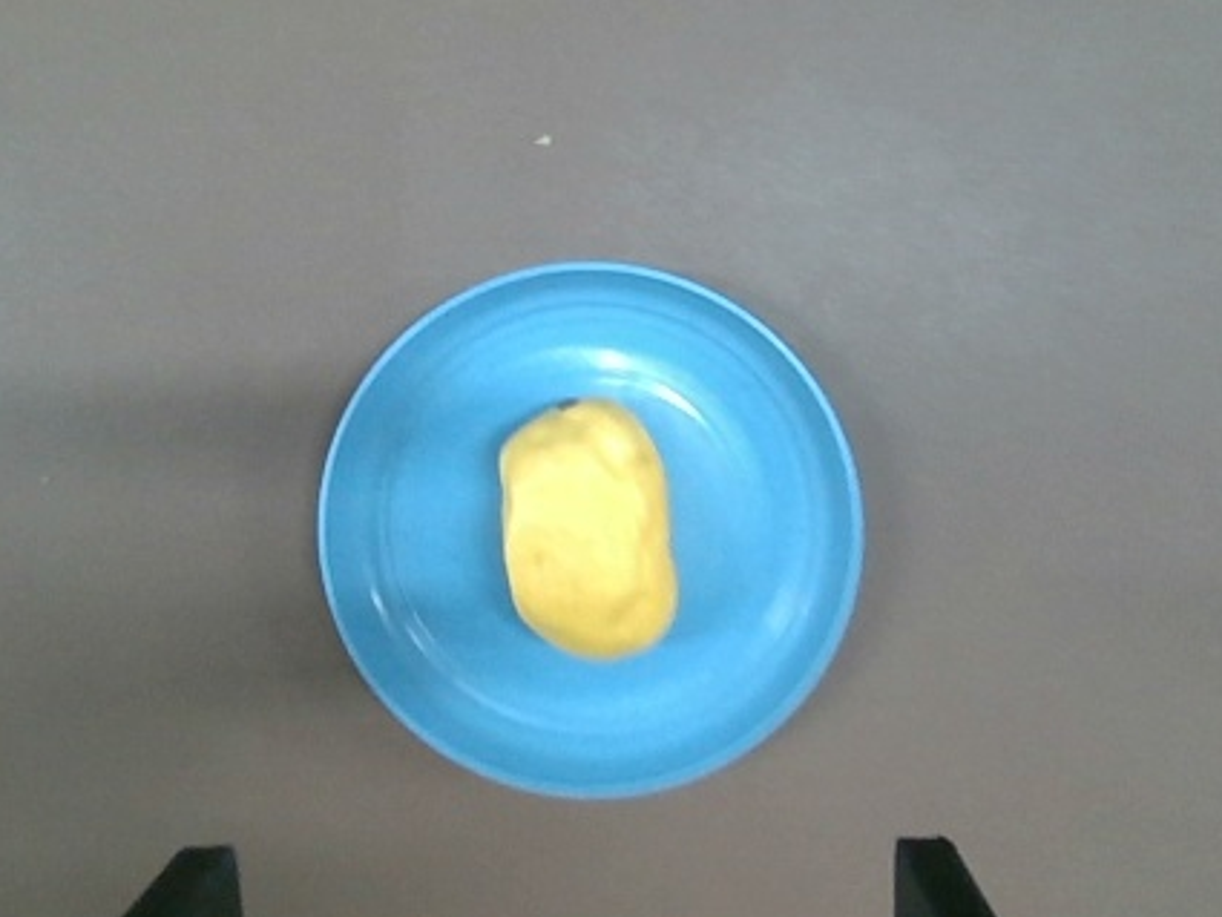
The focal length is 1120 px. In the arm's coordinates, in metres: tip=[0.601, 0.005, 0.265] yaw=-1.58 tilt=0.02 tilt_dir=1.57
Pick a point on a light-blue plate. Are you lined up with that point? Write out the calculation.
Light-blue plate: pixel (766, 510)
Spot straight below the gripper: (617, 563)
Gap right in the picture ≈ 0.054 m
Gap up in the picture ≈ 0.010 m
Picture right, in the arm's axes = (cos(yaw), sin(yaw)) = (cos(-1.58), sin(-1.58)) = (-0.009, -1.000)
Picture up, in the arm's axes = (-sin(yaw), cos(yaw)) = (1.000, -0.009)
Move = gap right × picture right + gap up × picture up = 0.054 × (-0.009, -1.000) + 0.010 × (1.000, -0.009) = (0.010, -0.054) m
Goal = tip + move = (0.601, 0.005) + (0.010, -0.054) = (0.611, -0.049) m
Distance to move = √(0.010² + (-0.054)²) = 0.055 m
Lined up (within 0.02 m)? 0.055 ≥ 0.02, so no
